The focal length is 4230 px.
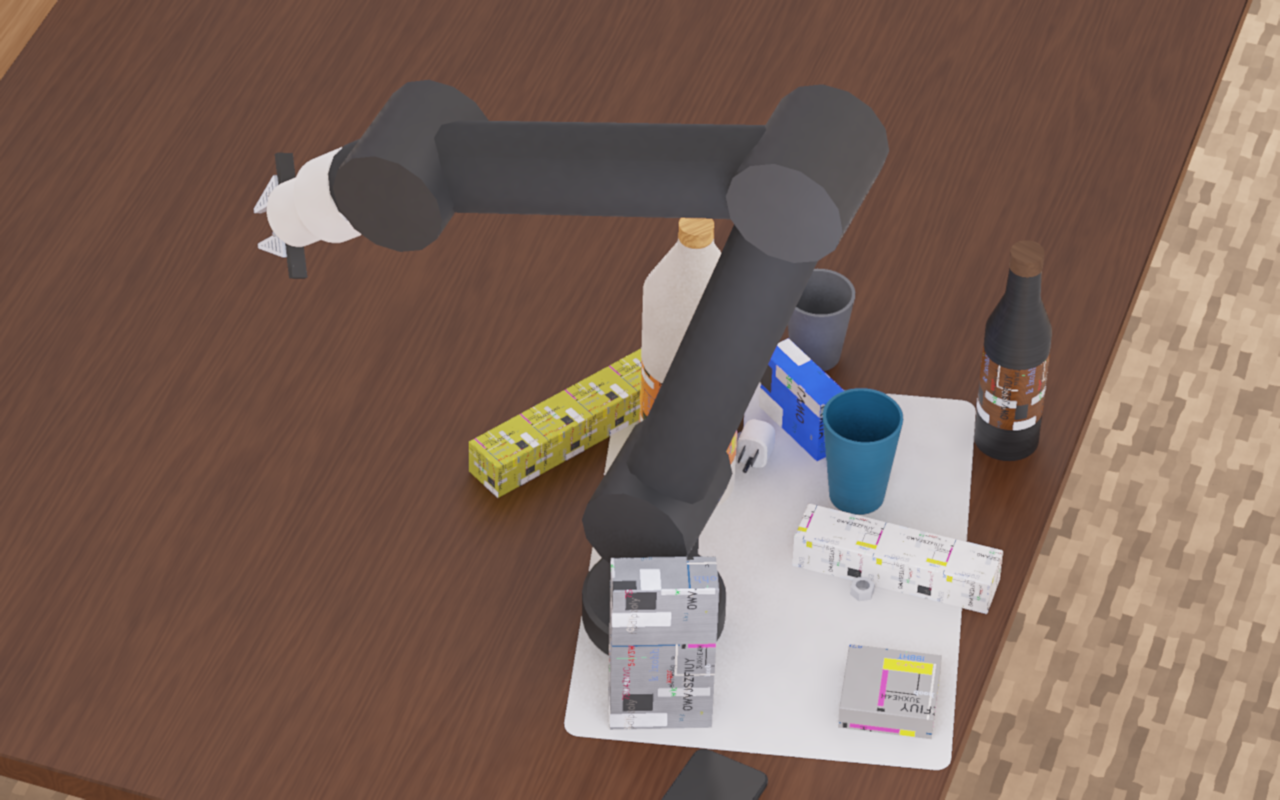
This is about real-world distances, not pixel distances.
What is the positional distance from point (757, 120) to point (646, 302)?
0.584m

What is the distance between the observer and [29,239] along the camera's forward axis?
4064 millimetres

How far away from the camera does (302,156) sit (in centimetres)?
416.0

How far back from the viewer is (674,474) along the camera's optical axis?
11.600 ft

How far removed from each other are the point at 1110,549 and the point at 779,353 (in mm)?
1054

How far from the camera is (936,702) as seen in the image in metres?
3.653

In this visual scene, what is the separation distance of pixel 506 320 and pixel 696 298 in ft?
1.280

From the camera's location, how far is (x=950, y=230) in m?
4.101

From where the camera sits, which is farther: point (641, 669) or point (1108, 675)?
point (1108, 675)

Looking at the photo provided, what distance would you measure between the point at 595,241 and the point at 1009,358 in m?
0.489

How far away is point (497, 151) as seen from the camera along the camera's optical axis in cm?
336.1

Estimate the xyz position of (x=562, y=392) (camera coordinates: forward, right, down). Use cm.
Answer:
(386.9, -7.1, -0.7)

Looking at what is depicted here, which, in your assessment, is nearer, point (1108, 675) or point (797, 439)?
point (797, 439)

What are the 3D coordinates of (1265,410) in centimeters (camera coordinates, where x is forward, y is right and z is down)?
(498.3, 73.7, 1.2)

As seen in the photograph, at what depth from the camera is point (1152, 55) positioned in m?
4.301

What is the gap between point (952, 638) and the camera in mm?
3712

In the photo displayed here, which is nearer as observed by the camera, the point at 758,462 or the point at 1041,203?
the point at 758,462
